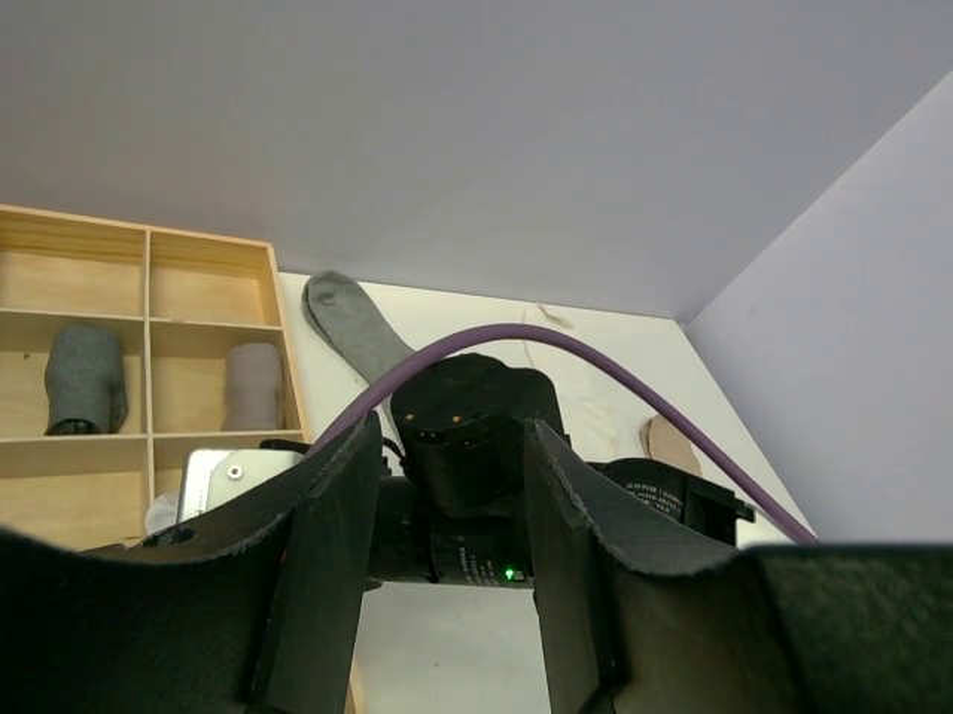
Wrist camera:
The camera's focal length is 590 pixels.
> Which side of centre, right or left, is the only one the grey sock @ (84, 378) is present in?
left
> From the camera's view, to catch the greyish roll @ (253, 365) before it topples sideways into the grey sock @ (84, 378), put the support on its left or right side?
left
